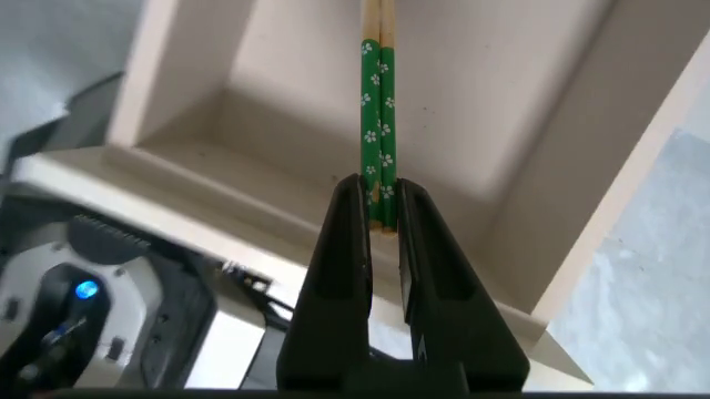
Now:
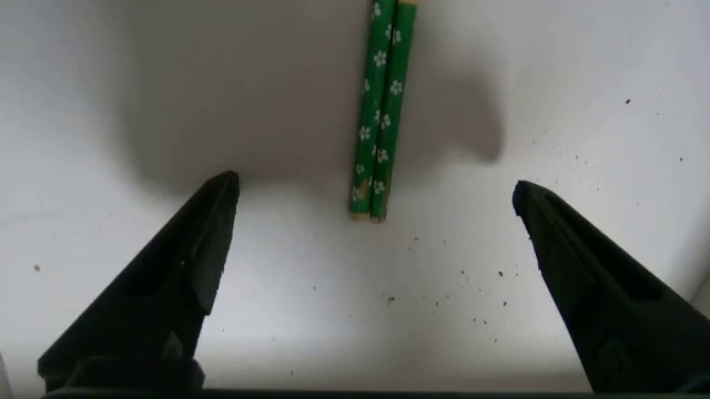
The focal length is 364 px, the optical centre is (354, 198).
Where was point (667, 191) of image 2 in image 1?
[509, 95]
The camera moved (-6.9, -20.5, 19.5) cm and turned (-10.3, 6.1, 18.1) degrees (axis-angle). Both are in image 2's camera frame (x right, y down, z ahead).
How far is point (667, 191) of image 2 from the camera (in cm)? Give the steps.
Match in image 1: (509, 95)
Lens distortion: small
Without the rotation = (509, 95) rotated by (10.3, -6.1, -18.1) degrees = (425, -15)
Disparity in x = 425 - 667 = -242 px
Pixels from centre = 425 - 354 = 71 px
Depth = (focal length * move right - pixels from centre * move ahead) / disparity = (364 * (-6.9) - 71 * 19.5) / (-242) = (-2511.6 - 1384.5) / (-242) = -3896.1 / (-242) = 16.1 cm
